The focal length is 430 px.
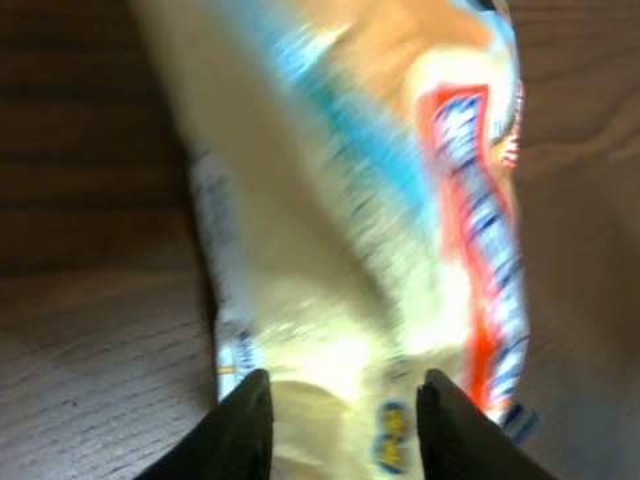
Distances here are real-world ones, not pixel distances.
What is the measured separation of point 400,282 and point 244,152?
50mm

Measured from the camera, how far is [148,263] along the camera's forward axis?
0.437ft

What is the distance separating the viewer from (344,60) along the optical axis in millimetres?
92

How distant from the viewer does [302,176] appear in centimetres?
10.2

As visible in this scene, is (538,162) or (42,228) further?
(538,162)

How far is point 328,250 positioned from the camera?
0.349 feet

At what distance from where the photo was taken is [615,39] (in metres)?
0.24

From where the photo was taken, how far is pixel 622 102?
247 millimetres

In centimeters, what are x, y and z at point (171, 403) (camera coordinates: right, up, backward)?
(-4.7, -5.2, -13.8)

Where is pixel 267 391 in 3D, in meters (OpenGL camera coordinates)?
(-0.011, -0.032, -0.093)

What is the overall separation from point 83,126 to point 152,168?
21mm

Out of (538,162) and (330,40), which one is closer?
(330,40)

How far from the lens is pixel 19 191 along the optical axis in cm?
11.7

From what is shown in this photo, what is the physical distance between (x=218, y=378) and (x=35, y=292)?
5.7 centimetres

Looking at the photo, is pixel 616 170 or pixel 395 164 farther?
pixel 616 170

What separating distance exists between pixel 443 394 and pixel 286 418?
0.06 m

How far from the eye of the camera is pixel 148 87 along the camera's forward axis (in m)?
0.13

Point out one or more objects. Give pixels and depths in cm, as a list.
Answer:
- bag (366, 200): 10.0 cm
